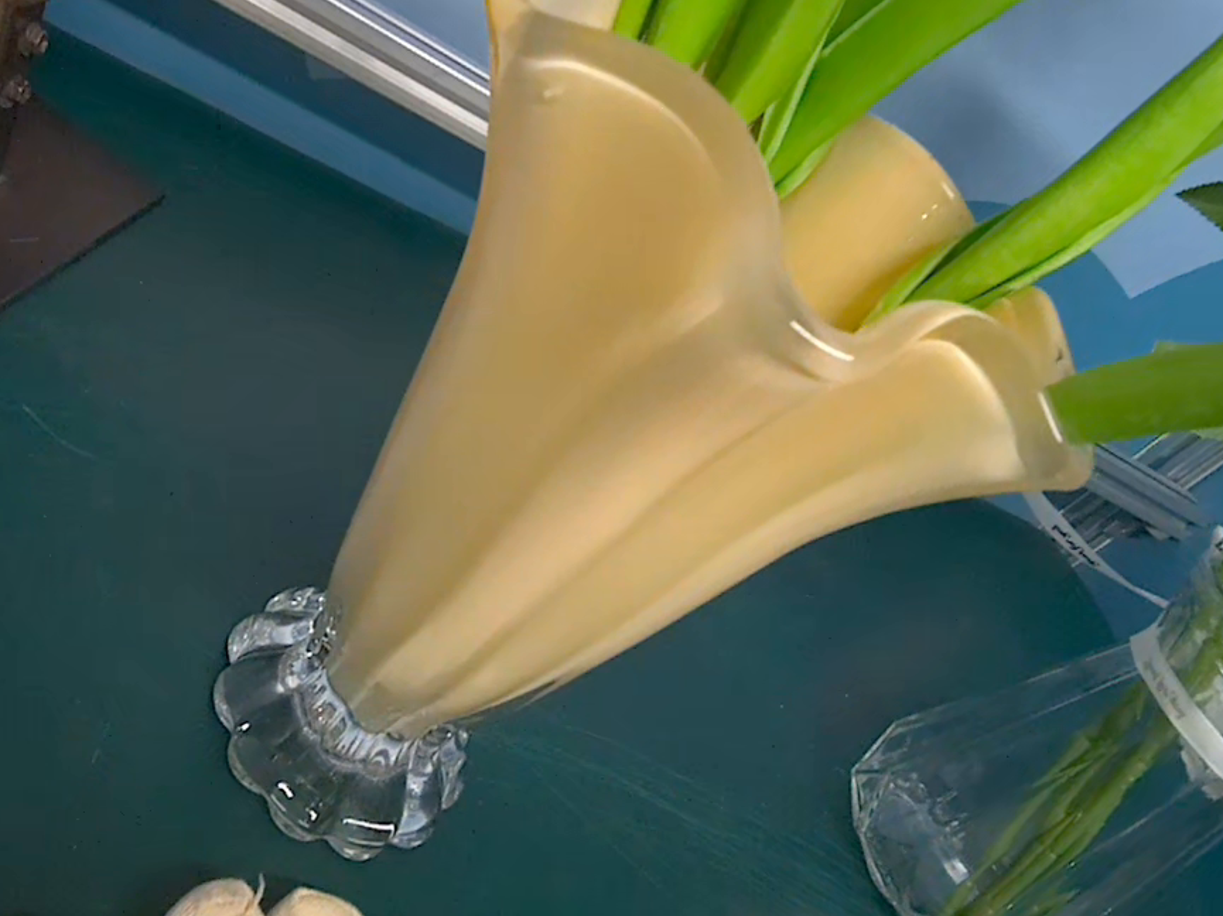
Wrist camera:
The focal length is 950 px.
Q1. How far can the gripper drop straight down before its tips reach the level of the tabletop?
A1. About 6.8 inches.

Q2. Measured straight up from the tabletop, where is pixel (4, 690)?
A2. About 0.0 inches.

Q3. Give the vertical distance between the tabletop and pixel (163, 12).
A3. About 0.8 inches.

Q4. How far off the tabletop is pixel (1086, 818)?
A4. About 3.3 inches.

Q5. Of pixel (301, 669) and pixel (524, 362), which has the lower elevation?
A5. Pixel (301, 669).

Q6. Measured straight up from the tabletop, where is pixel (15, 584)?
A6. About 0.0 inches.

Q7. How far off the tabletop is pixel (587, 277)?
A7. About 7.2 inches.

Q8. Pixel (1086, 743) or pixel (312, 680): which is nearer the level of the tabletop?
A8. Pixel (312, 680).

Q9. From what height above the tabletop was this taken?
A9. About 10.2 inches.

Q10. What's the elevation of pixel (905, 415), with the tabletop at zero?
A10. About 7.9 inches.

